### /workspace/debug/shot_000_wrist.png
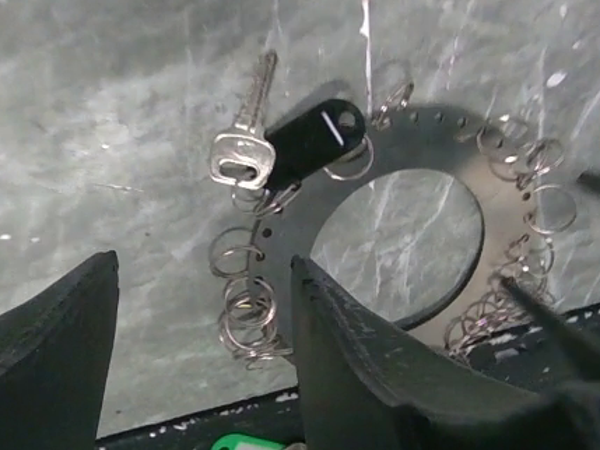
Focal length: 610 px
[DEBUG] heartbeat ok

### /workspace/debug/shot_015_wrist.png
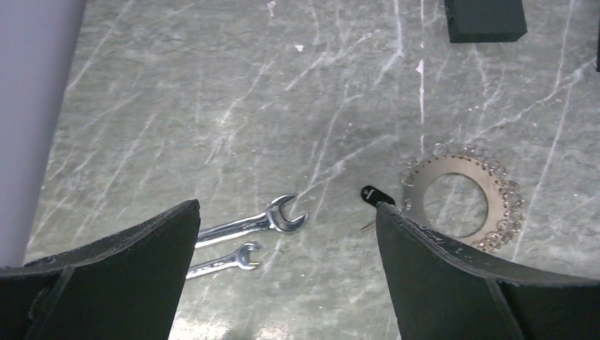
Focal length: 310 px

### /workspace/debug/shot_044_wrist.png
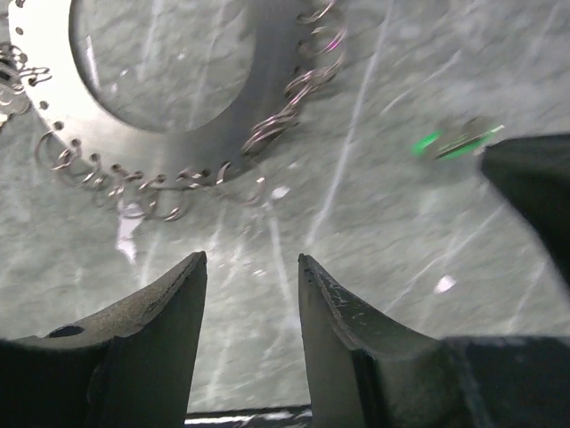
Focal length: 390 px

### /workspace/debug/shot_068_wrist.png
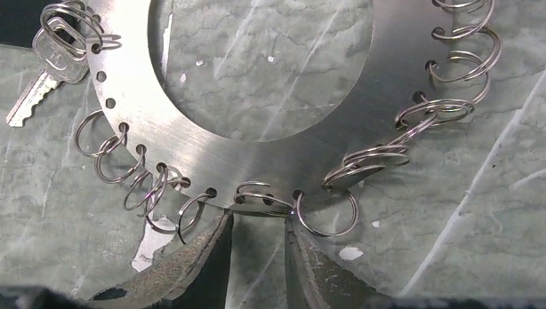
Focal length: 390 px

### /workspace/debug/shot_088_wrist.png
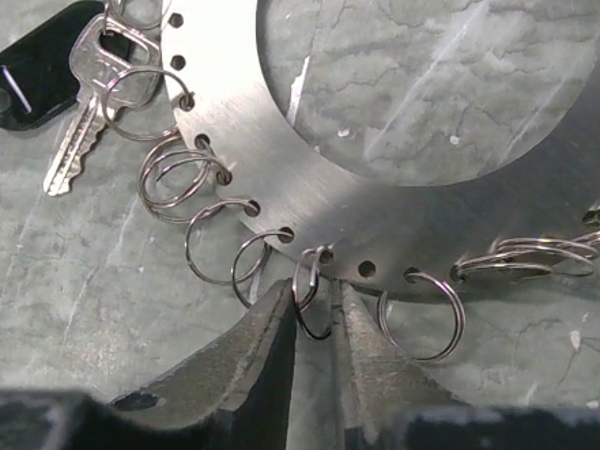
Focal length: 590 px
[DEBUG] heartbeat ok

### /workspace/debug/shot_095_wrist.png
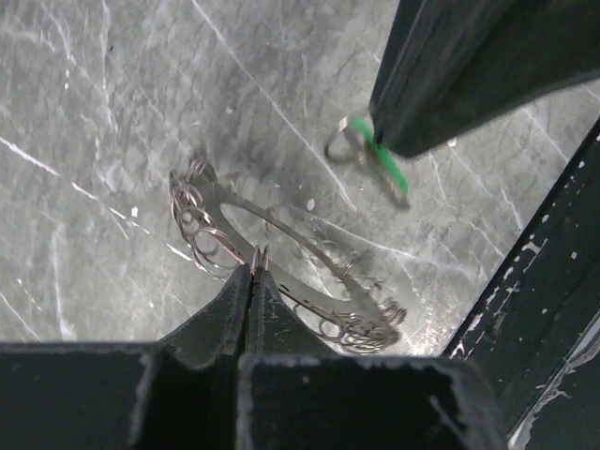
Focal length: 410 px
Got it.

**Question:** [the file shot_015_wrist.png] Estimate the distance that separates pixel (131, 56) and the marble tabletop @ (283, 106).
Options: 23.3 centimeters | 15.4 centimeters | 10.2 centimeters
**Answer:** 23.3 centimeters

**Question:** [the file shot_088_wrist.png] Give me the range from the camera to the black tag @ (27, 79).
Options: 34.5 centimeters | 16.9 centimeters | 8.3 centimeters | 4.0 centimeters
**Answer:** 16.9 centimeters

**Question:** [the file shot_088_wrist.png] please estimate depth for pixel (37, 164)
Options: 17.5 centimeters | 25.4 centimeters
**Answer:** 17.5 centimeters

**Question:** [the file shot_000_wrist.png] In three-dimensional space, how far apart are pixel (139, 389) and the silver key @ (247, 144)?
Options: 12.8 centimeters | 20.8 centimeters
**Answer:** 12.8 centimeters

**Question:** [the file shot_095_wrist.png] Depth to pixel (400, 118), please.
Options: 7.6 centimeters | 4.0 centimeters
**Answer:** 7.6 centimeters

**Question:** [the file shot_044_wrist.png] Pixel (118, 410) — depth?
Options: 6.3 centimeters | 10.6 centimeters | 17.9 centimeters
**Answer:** 6.3 centimeters

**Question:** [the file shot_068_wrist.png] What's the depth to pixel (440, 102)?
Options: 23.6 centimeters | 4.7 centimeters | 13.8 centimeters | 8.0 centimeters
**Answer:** 13.8 centimeters

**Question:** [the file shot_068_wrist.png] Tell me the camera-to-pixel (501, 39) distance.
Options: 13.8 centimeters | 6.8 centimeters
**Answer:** 13.8 centimeters

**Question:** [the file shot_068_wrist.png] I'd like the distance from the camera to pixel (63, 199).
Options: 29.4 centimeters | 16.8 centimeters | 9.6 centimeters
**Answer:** 16.8 centimeters

